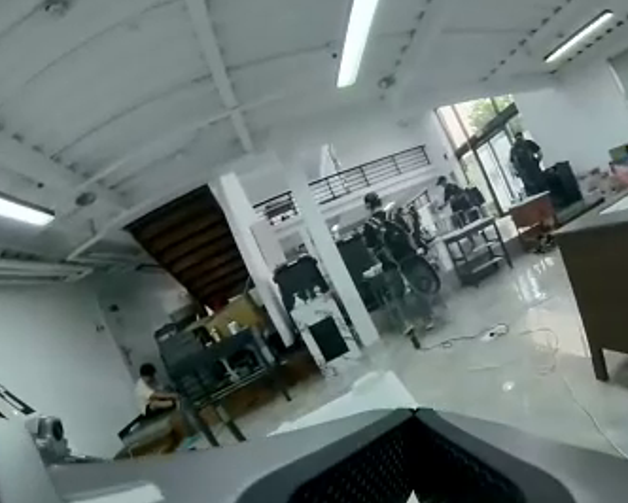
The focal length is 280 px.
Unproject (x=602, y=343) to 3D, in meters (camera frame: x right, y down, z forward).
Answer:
(1.107, 0.368, 0.708)

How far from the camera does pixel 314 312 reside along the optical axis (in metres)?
2.833

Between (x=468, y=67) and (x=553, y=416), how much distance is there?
164.45 inches

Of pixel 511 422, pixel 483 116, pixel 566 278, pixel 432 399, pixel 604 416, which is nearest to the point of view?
pixel 604 416

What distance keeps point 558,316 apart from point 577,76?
4.446 metres

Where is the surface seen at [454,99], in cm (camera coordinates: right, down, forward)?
(187.6, -227.9, 355.1)

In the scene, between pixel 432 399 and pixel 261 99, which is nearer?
pixel 432 399

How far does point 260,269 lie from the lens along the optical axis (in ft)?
12.439

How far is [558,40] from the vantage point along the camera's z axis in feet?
8.116

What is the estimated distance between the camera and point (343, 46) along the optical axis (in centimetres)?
199.6

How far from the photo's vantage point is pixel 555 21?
2125 millimetres

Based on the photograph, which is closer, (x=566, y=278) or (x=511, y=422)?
(x=511, y=422)

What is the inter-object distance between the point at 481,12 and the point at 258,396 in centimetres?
472.9

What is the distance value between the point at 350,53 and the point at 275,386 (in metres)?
3.274

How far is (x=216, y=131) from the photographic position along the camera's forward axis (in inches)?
122.20

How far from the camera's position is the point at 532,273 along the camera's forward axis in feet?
8.050

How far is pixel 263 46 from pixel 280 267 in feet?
7.553

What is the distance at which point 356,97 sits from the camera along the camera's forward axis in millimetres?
3337

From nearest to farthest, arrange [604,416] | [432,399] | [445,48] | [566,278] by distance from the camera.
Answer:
[604,416] → [432,399] → [566,278] → [445,48]

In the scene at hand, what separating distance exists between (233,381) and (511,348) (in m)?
2.807

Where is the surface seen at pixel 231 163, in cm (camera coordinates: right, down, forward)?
(-97.0, -99.6, 340.8)

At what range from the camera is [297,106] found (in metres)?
3.191

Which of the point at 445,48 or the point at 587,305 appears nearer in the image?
the point at 587,305
